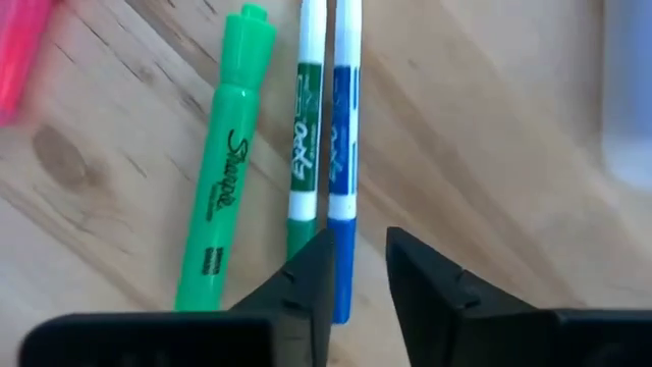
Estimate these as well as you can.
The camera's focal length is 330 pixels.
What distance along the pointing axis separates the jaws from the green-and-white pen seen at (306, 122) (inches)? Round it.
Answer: 1 in
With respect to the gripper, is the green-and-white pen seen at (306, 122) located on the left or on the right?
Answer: Left
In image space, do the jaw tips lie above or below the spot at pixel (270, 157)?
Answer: Below
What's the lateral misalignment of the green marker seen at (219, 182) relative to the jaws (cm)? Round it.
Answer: Left 5 cm
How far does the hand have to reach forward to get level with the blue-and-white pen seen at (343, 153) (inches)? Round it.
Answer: 1 in
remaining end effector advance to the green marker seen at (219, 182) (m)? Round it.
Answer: 0.02 m
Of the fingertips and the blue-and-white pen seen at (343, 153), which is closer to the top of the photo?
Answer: The blue-and-white pen seen at (343, 153)
